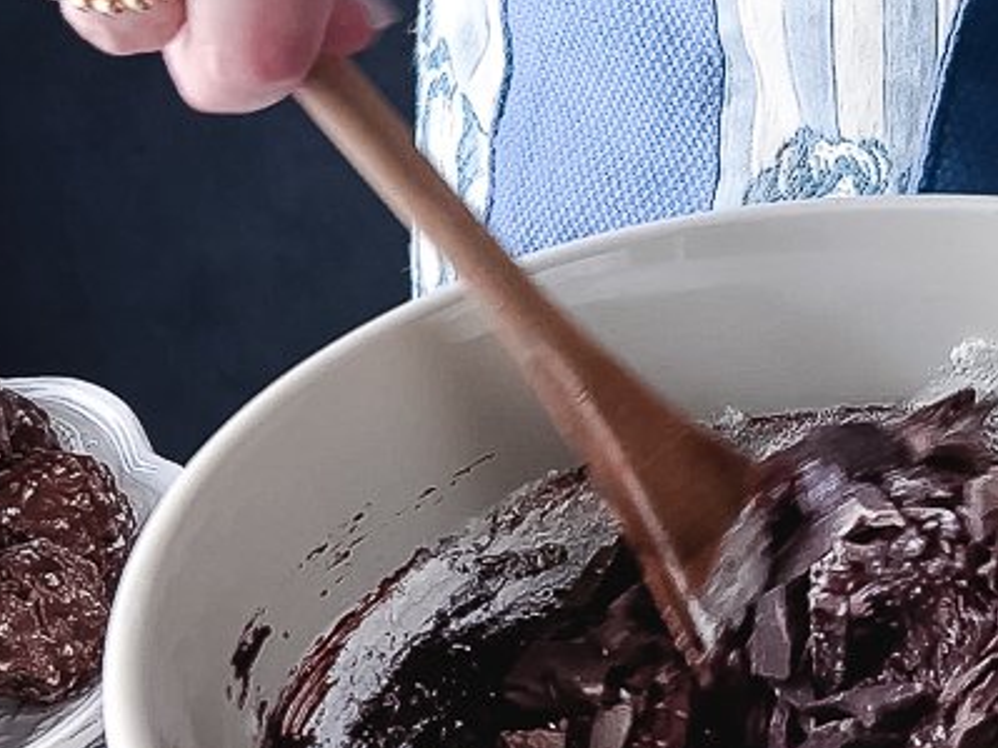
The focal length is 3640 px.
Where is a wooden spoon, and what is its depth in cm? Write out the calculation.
Position in the image: (561, 361)
Edges: (321, 63), (709, 641)
Size in pixels = sqrt((709 - 321)^2 + (641 - 63)^2) = 696 px
Real size: about 11.4 cm
Distance = focal length * real size / size in pixels = 3640 * 11.4 / 696 = 59.6 cm
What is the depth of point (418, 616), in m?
0.614
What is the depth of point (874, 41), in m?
0.729
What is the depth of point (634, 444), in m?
0.597
